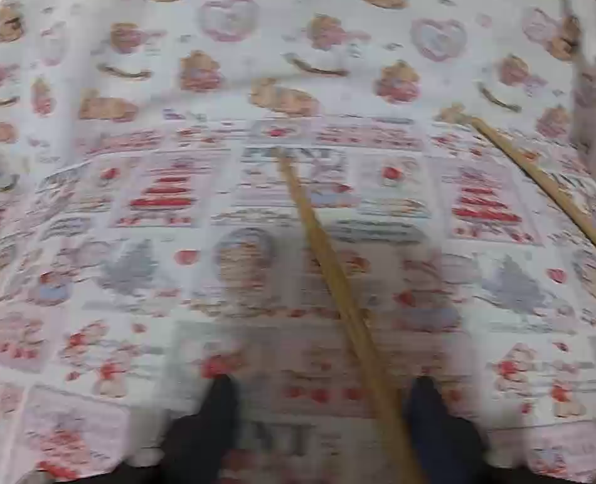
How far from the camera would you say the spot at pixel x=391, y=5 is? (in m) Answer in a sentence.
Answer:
Relative to the camera, the spot at pixel x=391, y=5 sits at a depth of 0.199 m.
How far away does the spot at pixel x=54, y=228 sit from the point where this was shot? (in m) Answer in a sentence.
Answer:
Along the camera's viewing axis, the spot at pixel x=54, y=228 is 0.199 m out.
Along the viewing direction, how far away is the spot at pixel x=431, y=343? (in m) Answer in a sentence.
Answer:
Looking through the camera, the spot at pixel x=431, y=343 is about 0.133 m away.
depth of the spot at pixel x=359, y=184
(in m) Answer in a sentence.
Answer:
From where the picture was taken, the spot at pixel x=359, y=184 is about 0.203 m away.
